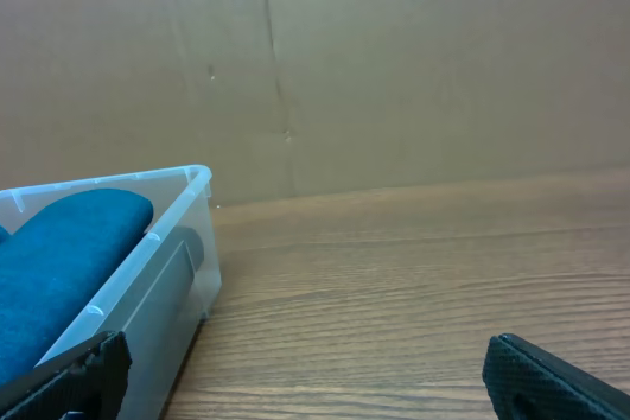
Q1. Would you say the blue cloth @ (7, 301) is less than 40 centimetres from the gripper's fingertips?
A) Yes
B) No
A1. A) Yes

